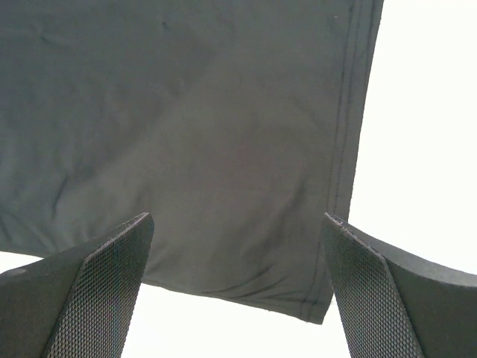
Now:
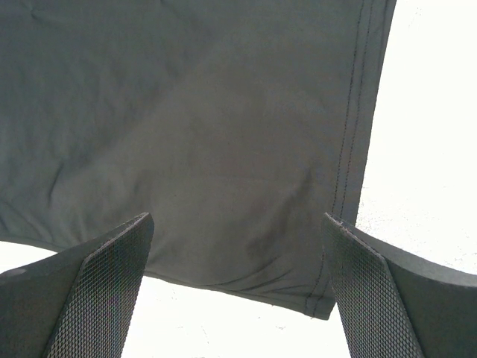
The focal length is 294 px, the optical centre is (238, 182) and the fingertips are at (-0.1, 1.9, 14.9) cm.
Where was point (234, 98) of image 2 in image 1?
[231, 114]
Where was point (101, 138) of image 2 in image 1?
[105, 152]
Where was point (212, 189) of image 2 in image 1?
[211, 200]
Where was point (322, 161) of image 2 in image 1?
[314, 173]
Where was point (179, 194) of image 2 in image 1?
[180, 205]
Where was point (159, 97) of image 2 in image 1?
[161, 113]
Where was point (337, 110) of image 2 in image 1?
[327, 127]
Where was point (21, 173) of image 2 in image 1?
[26, 186]
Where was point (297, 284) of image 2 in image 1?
[292, 290]
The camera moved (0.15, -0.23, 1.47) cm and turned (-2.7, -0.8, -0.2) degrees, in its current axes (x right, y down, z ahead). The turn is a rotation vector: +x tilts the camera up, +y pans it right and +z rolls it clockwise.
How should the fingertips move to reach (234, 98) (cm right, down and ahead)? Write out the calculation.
In image 1: (231, 114)
Lens distortion: small
With the camera's turn undone = (231, 114) rotated by (2.7, 0.8, 0.2) degrees = (235, 99)
Disparity in x = 235 - 234 = 1 px, too small to triangulate
Depth by eye: about 24.1 cm
Right of the camera = (x - centre x) * depth / focal length = (234 - 238) * 24.1 / 294 = -0.3 cm
Down from the camera = (y - centre y) * depth / focal length = (98 - 182) * 24.1 / 294 = -6.9 cm
From the fingertips = (right, down, depth) - fingertips = (-0.3, -6.9, 24.1) - (-0.1, 1.9, 14.9) = (-0.2, -8.8, 9.2) cm
Between the fingers? no
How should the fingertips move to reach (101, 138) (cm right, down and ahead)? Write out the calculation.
In image 1: (105, 152)
Lens distortion: small
With the camera's turn undone = (105, 152) rotated by (2.7, 0.8, 0.2) degrees = (109, 138)
Disparity in x = 109 - 101 = 8 px, too small to triangulate
Depth by eye: about 27.2 cm
Right of the camera = (x - centre x) * depth / focal length = (101 - 238) * 27.2 / 294 = -12.7 cm
Down from the camera = (y - centre y) * depth / focal length = (138 - 182) * 27.2 / 294 = -4.1 cm
From the fingertips = (right, down, depth) - fingertips = (-12.7, -4.1, 27.2) - (-0.1, 1.9, 14.9) = (-12.6, -6.0, 12.3) cm
Between the fingers? no
